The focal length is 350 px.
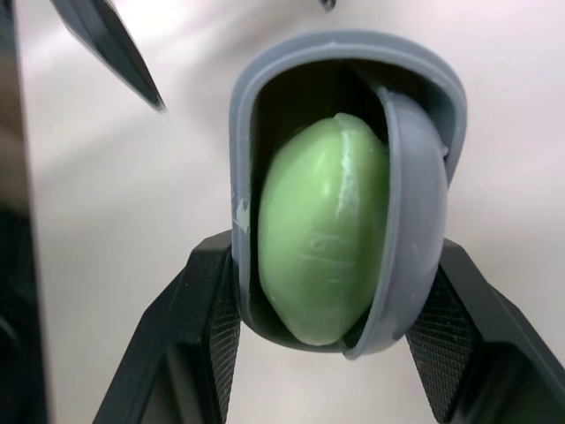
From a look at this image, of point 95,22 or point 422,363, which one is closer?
point 422,363

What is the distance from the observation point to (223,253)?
0.069 metres

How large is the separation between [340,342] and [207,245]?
33 millimetres

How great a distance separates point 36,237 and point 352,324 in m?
0.218

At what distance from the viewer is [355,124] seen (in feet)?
0.190

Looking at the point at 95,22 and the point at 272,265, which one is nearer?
the point at 272,265

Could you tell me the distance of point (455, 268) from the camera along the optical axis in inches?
2.63

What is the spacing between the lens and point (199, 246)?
0.071m

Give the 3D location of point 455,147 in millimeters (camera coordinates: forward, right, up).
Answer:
(68, 34, 13)

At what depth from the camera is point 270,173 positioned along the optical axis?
0.064m

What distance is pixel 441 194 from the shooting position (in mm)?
56

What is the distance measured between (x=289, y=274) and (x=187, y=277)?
0.062 feet

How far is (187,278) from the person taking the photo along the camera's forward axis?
0.064m

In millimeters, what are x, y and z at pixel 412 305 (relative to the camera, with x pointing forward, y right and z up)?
(62, 23, -17)

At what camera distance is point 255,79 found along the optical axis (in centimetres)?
5.5

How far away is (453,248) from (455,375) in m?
0.025

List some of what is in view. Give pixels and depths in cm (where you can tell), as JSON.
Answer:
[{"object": "case", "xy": [424, 222]}, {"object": "green soap bar", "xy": [322, 239], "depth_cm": 5.6}]
